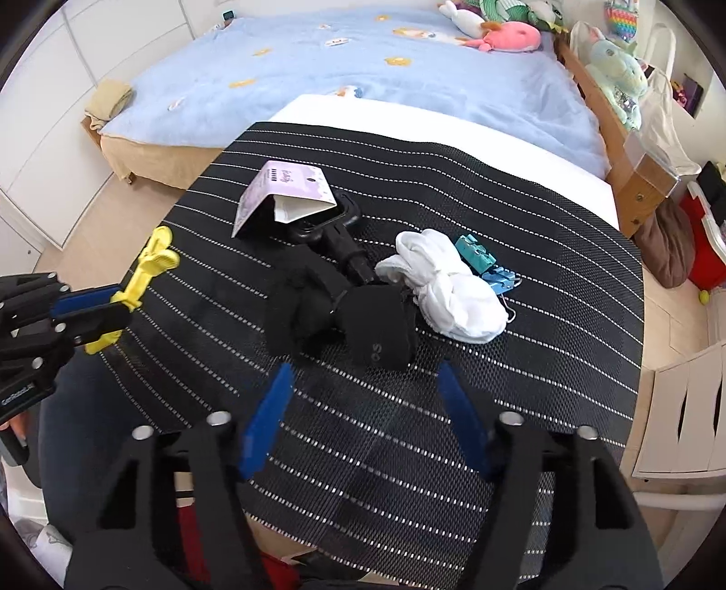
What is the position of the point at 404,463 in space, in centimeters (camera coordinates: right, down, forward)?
(2.1, 8.7, 12.4)

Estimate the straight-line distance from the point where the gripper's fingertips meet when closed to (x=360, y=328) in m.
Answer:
0.025

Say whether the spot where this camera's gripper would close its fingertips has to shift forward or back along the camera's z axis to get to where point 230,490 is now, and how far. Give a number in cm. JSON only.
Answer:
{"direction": "back", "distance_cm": 8.0}

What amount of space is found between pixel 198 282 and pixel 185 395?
82 millimetres

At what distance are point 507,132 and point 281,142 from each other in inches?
10.45

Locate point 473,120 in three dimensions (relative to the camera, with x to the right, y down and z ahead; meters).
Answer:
(0.145, -0.226, 0.291)

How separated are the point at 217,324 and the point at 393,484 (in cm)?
14.4

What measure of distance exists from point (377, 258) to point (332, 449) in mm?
113

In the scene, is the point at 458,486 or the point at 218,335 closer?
the point at 458,486

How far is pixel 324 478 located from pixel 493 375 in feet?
0.352

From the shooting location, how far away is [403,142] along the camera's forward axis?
22.3cm

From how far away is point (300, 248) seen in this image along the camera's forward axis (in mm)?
143

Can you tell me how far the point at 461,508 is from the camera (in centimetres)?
10.9

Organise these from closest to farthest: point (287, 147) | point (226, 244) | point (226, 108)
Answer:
point (226, 244)
point (287, 147)
point (226, 108)

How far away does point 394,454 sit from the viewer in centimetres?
12.7

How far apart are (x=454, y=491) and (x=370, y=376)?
0.264 feet

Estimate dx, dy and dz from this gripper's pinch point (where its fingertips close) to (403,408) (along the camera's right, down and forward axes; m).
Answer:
(0.020, 0.023, 0.007)

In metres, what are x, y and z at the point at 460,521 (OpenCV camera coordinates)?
(0.052, 0.121, 0.105)

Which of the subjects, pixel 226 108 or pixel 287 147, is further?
pixel 226 108

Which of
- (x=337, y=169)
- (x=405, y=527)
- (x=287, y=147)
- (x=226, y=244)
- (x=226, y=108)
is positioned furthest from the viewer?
(x=226, y=108)

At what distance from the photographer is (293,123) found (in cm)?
25.8

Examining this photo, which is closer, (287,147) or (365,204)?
(365,204)

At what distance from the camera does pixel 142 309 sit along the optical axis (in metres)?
0.178

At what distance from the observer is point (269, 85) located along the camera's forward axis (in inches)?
17.71

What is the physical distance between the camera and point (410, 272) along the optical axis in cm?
13.5

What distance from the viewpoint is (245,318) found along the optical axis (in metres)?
0.166

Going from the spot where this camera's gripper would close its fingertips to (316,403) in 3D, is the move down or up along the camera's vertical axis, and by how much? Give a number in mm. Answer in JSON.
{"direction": "down", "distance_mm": 21}
